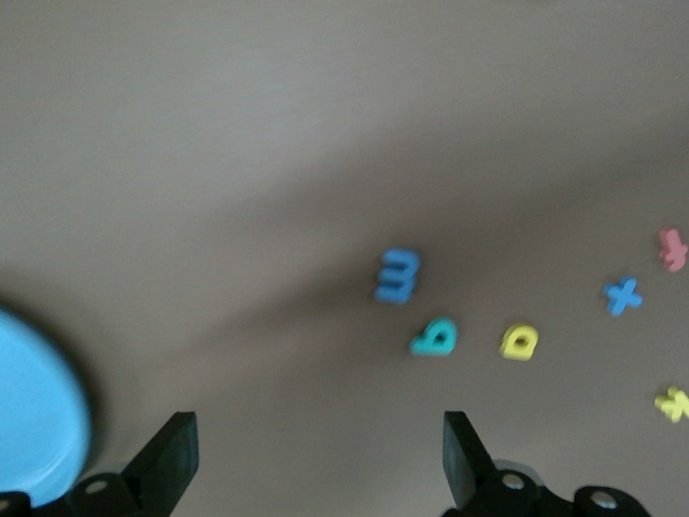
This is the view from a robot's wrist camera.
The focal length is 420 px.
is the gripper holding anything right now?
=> no, the gripper's jaws are open and empty.
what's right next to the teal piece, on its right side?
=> a small yellow piece with a hole in it is to the right of the teal one.
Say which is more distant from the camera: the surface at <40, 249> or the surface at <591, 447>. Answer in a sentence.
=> The surface at <591, 447>, it's more distant.
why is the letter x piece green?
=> it's actually blue, not green.
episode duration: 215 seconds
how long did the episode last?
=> 215 seconds
